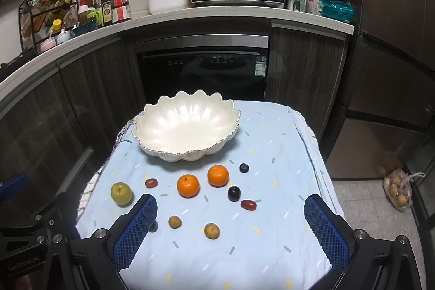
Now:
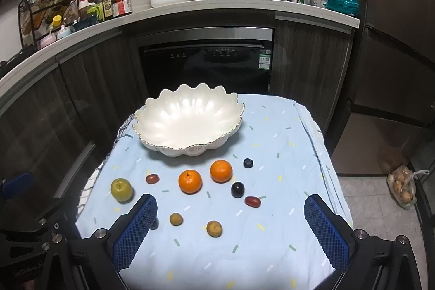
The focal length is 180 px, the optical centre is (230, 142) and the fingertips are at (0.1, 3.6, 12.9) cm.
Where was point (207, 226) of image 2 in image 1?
[205, 228]
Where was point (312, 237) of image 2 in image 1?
[307, 240]
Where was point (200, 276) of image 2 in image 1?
[198, 277]
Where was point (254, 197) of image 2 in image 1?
[250, 201]
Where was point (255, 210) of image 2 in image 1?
[251, 214]
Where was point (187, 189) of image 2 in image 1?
[185, 193]
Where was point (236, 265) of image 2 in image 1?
[233, 267]
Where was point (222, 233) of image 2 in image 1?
[220, 235]
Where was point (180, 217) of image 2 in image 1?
[179, 219]
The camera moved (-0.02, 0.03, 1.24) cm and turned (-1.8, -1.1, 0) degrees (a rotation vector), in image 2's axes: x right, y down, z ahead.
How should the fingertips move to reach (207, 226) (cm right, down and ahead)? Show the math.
Match in image 1: (205, 228)
Lens distortion: small
Corrected for the turn = (205, 228) rotated by (1.8, 1.1, 0) degrees = (209, 221)
Parallax in y = 221 − 226 = -5 px, too small to triangulate
Estimated depth ≈ 27.3 cm
Right of the camera ≈ -3.7 cm
Down from the camera ≈ 13.9 cm
From the fingertips = (right, down, depth) − fingertips = (-3.7, 13.9, 27.3) − (0.1, 3.6, 12.9) = (-3.8, 10.3, 14.4) cm
Is that point where the fingertips would close? no
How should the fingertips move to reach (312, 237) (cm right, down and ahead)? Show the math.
Match in image 1: (307, 240)
Lens distortion: too large to triangulate
Estimated depth ≈ 25.3 cm
Right of the camera ≈ 14.1 cm
Down from the camera ≈ 16.4 cm
From the fingertips = (right, down, depth) − fingertips = (14.1, 16.4, 25.3) − (0.1, 3.6, 12.9) = (14.0, 12.8, 12.4) cm
Is that point where the fingertips would close? no
